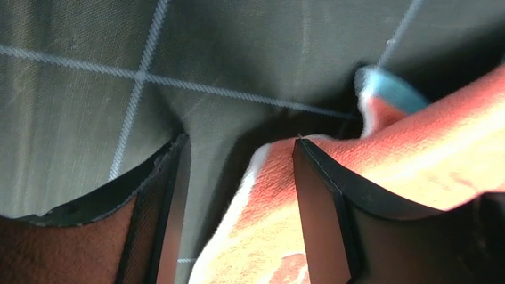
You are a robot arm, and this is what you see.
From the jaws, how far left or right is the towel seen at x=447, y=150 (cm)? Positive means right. 9.7
